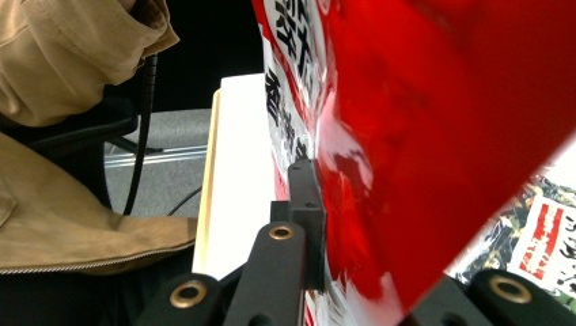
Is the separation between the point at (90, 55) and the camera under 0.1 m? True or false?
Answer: false
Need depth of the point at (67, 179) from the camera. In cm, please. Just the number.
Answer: 33.4
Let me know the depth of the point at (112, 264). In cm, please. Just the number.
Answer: 27.6
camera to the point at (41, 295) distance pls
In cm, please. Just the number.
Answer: 22.3
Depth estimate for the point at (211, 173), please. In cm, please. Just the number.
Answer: 31.7
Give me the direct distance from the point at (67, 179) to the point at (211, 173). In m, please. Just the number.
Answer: 0.170
